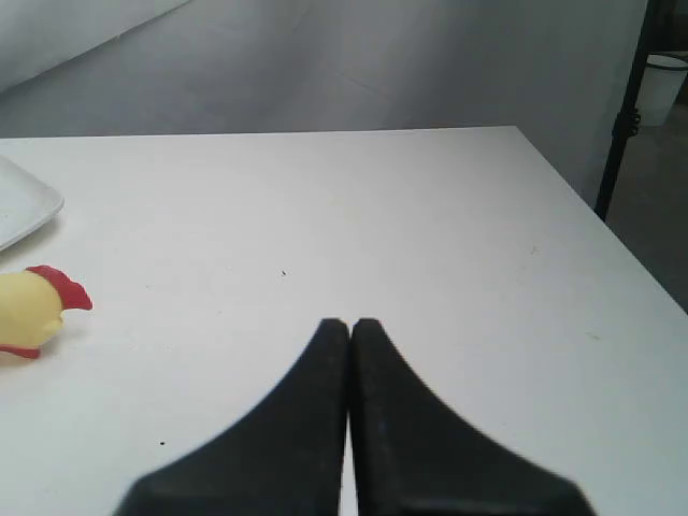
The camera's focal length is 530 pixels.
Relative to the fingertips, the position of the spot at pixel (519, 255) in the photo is higher.
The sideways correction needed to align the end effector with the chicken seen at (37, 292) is 18 cm left.
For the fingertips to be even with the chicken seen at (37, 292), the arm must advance 19 cm.
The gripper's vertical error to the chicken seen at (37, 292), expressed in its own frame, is 7 cm down.
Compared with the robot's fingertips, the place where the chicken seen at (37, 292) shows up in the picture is higher.
